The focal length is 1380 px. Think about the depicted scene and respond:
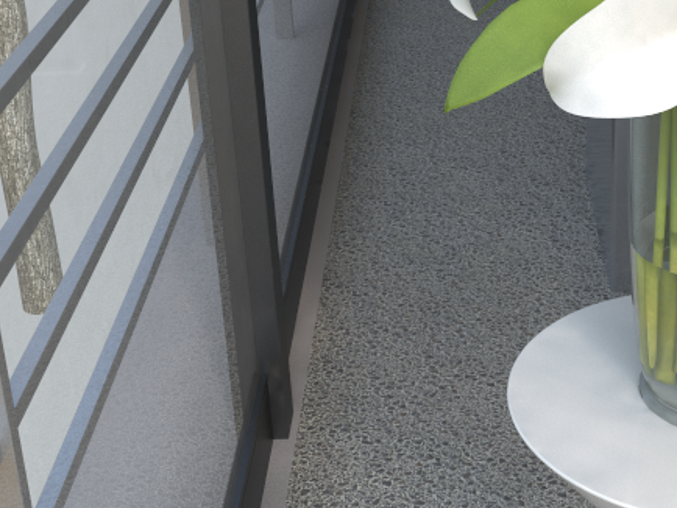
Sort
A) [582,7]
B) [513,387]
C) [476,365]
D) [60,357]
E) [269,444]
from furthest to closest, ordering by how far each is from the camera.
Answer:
[476,365] > [269,444] > [60,357] > [513,387] > [582,7]

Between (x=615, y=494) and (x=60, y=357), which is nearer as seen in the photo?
(x=615, y=494)

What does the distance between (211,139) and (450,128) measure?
63 centimetres

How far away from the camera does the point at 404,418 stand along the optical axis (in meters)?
1.88

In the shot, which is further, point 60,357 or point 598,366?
point 60,357

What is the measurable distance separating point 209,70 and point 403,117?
0.65m

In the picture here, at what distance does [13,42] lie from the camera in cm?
813

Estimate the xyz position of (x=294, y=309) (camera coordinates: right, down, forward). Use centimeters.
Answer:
(-7, 8, 211)

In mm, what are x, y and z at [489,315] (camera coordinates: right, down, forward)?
(228, 92, 2101)

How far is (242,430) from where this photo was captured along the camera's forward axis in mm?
2293

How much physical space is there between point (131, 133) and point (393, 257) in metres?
0.90

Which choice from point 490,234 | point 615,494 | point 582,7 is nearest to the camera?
point 582,7

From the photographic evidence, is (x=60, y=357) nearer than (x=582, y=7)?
No

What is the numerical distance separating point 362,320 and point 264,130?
510mm

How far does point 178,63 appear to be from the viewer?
2460 mm

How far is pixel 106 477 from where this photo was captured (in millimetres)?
2659

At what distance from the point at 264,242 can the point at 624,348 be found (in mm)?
700

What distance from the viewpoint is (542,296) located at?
2.14 meters

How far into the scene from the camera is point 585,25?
2.38 feet

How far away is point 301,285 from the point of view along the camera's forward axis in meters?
2.21

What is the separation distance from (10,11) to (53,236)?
4.56ft

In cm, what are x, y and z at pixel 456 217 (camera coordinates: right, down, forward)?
(20, -6, 240)

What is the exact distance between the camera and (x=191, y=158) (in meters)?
2.45
